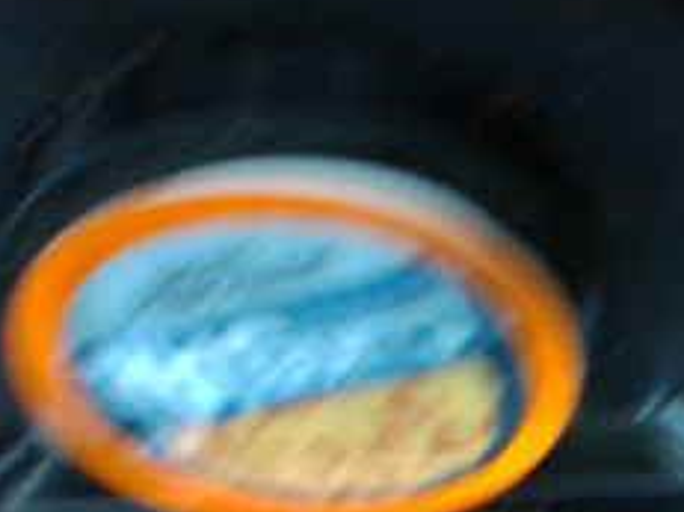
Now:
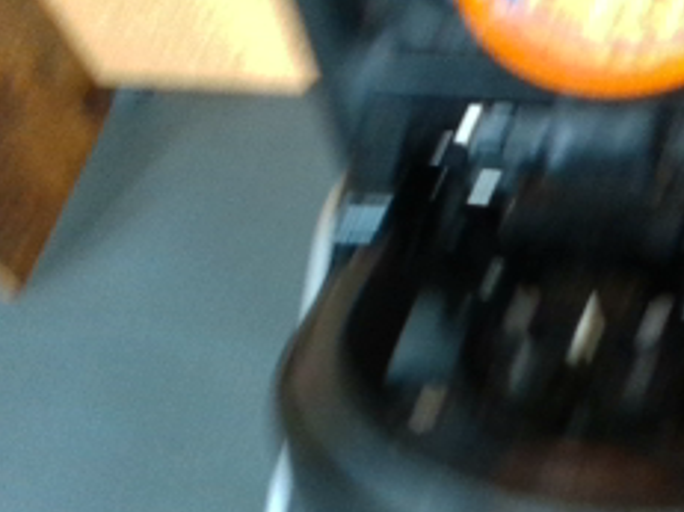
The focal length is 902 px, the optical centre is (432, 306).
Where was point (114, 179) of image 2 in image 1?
out of view
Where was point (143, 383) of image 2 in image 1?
out of view
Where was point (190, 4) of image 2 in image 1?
out of view
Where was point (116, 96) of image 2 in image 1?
out of view
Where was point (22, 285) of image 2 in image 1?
out of view
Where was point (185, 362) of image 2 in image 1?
out of view
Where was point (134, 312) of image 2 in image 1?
out of view
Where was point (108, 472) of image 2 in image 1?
out of view
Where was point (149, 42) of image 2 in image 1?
out of view
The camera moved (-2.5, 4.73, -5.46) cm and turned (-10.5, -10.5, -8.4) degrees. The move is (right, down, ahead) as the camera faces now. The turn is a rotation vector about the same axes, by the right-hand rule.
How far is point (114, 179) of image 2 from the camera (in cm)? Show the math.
In image 1: out of view, so can't triangulate
Estimated depth ≈ 58.3 cm
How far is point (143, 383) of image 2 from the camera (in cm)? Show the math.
In image 1: out of view, so can't triangulate
Estimated depth ≈ 49.2 cm
